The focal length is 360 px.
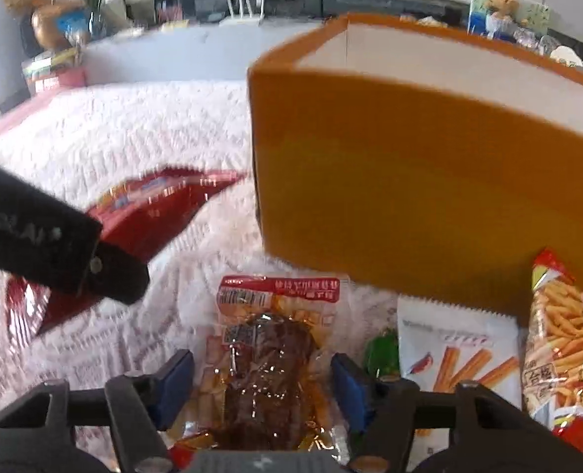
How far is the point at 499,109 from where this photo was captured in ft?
0.377

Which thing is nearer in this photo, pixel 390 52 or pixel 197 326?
pixel 197 326

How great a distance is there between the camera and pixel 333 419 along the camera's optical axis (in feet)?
0.378

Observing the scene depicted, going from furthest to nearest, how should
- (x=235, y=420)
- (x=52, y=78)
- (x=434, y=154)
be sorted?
(x=52, y=78)
(x=434, y=154)
(x=235, y=420)

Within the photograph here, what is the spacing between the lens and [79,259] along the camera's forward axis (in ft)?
0.295

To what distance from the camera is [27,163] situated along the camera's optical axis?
1.104ft

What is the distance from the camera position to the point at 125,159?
31.3cm

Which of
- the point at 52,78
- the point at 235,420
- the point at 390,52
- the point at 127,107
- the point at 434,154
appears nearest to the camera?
the point at 235,420

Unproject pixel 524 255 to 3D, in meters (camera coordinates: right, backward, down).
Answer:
(0.108, -0.147, 0.006)

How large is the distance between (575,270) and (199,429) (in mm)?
177

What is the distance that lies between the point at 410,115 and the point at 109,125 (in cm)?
36.9

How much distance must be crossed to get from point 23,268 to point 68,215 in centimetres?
1.9

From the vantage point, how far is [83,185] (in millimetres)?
285

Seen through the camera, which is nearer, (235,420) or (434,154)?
(235,420)

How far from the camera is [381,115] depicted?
13.7 centimetres

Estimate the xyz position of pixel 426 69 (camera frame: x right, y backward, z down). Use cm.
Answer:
(12.2, -29.4, -15.3)

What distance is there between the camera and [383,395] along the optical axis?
0.090 meters

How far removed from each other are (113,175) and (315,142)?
21.4 centimetres

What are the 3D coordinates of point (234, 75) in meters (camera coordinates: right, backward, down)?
(-0.260, -1.643, -0.778)

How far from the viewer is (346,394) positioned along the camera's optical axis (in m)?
0.105

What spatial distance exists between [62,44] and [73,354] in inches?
93.84

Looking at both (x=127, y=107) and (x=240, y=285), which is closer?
(x=240, y=285)

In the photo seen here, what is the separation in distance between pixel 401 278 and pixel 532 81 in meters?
0.239
